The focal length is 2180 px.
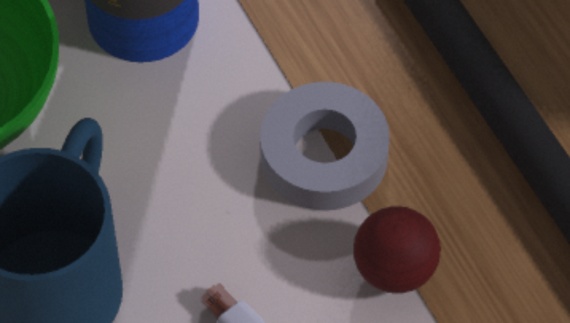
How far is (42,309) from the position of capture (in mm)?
1021

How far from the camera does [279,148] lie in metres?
1.100

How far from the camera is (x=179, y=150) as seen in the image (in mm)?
1124

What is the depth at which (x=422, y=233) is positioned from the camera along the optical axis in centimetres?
105.1
